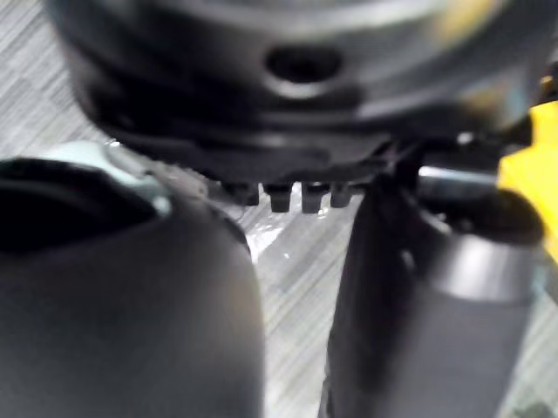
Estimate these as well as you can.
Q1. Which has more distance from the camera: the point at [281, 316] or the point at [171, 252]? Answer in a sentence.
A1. That's the point at [281, 316].

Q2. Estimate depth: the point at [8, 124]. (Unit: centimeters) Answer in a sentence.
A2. The depth is 51.7 cm.

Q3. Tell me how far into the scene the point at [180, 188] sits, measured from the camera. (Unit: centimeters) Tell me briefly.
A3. Close to 9.1 cm.

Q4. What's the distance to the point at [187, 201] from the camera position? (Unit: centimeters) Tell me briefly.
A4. Looks like 8.3 cm.

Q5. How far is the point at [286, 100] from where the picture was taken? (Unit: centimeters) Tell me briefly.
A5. Close to 4.0 cm.

